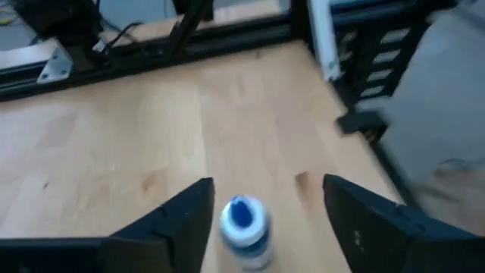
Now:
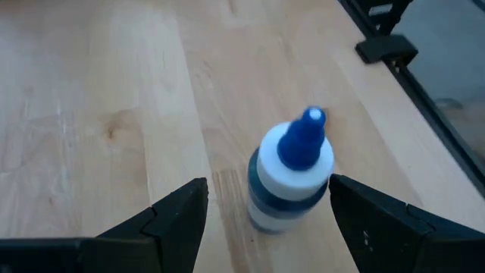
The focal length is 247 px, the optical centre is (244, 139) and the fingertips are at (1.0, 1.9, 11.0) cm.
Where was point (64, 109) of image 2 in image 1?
[116, 168]
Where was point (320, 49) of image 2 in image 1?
[306, 123]
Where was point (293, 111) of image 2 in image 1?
[279, 174]
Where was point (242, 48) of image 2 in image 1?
[245, 122]
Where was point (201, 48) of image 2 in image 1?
[215, 122]
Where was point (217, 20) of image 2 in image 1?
[229, 100]
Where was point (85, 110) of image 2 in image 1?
[130, 169]
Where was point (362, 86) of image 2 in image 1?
[337, 153]
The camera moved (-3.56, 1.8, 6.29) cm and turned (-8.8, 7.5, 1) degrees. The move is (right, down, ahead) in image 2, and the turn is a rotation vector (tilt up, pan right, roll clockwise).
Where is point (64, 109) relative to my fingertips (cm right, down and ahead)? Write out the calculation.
Match in image 1: (116, 168)
Lens distortion: small
With the camera's turn undone = (116, 168) rotated by (8.8, -7.5, -1) degrees = (73, 133)
Shift in y = 133 - 109 = 24 px
Pixels from centre = 133 - 139 = -6 px
Depth = (focal length * move down - pixels from centre * move ahead) / shift = (247 * 1.8 - (-6) * 6.29) / 24 = (444.6 - (-37.74)) / 24 = 482.34 / 24 = 20.1 cm
Right of the camera: about -14.8 cm
Down from the camera: about -2.5 cm
Offset = (right, down, depth) - fingertips = (-14.8, -2.5, 20.1) - (1.0, 1.9, 11.0) = (-15.8, -4.4, 9.1) cm
Between the fingers? no
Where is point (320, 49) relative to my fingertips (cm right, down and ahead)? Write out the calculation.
Match in image 1: (306, 123)
Lens distortion: small
With the camera's turn undone = (306, 123) rotated by (8.8, -7.5, -1) degrees = (273, 84)
Shift in x = 273 - 320 = -47 px
Pixels from centre = 273 - 244 = 29 px
Depth = (focal length * move right - pixels from centre * move ahead) / shift = (247 * (-3.56) - 29 * 6.29) / (-47) = (-879.32 - 182.41) / (-47) = -1061.73 / (-47) = 22.6 cm
Right of the camera: about 7.1 cm
Down from the camera: about -8.3 cm
Offset = (right, down, depth) - fingertips = (7.1, -8.3, 22.6) - (1.0, 1.9, 11.0) = (6.1, -10.2, 11.6) cm
Between the fingers? no
